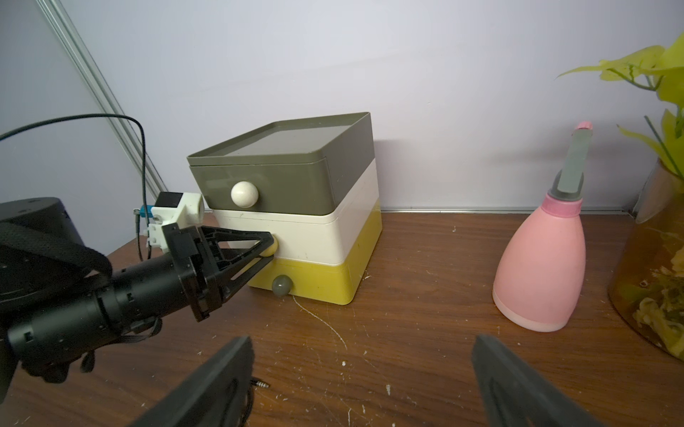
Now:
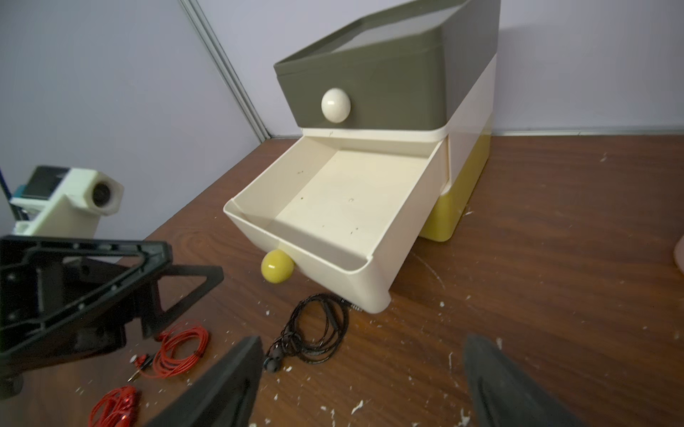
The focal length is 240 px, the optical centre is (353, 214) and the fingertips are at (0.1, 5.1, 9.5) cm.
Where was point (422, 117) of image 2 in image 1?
[314, 206]
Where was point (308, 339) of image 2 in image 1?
out of view
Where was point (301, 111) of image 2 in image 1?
[212, 196]
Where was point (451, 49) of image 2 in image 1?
[332, 162]
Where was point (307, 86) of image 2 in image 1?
[218, 177]
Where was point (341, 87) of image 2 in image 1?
[249, 181]
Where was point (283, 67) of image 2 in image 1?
[195, 160]
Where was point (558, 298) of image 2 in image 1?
[428, 340]
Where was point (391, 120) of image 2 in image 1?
[292, 207]
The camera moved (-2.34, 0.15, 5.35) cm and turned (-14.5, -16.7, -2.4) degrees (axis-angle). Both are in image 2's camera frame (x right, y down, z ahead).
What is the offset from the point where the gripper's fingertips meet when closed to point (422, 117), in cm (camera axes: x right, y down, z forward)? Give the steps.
In image 1: (314, 206)
Lens distortion: small
Corrected for the turn = (314, 206) rotated by (14.5, 16.7, 2.4) degrees = (386, 143)
Parallax in x = 386 - 422 = -36 px
Pixels from centre = 386 - 353 = 33 px
Depth = (focal length * move right - pixels from centre * move ahead) / parallax = (240 * (-2.34) - 33 * 5.35) / (-36) = (-561.6 - 176.55) / (-36) = -738.15 / (-36) = 20.5 cm
Right of the camera ≈ 5.9 cm
Down from the camera ≈ -7.8 cm
From the fingertips = (right, down, depth) - fingertips = (5.9, -7.8, 20.5) - (0.1, 5.1, 9.5) = (5.8, -12.9, 11.0) cm
Between the fingers? no
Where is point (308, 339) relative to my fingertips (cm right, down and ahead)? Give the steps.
In image 1: out of view, so can't triangulate
Depth ≈ 27.7 cm
Right of the camera ≈ -5.2 cm
Down from the camera ≈ 13.5 cm
From the fingertips = (right, down, depth) - fingertips = (-5.2, 13.5, 27.7) - (0.1, 5.1, 9.5) = (-5.3, 8.4, 18.2) cm
Between the fingers? no
